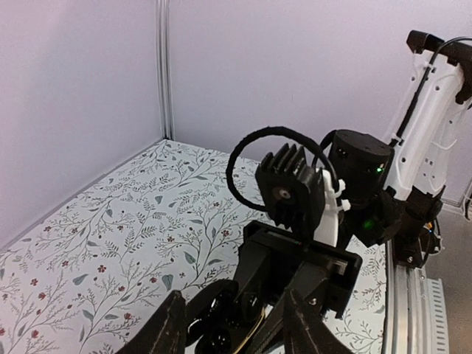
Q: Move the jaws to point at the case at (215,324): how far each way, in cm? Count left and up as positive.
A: (+1.1, -5.3)
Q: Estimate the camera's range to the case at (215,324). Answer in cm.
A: 13.3
